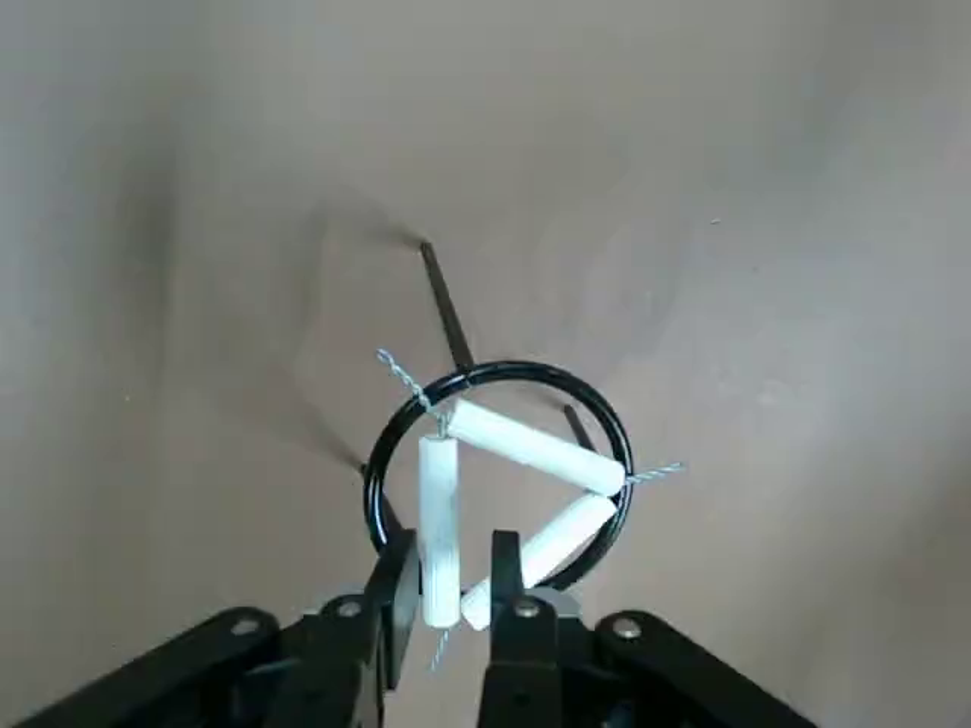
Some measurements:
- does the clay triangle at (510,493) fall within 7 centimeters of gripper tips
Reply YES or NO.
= NO.
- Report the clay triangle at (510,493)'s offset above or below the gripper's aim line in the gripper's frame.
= 3.5 centimeters down.
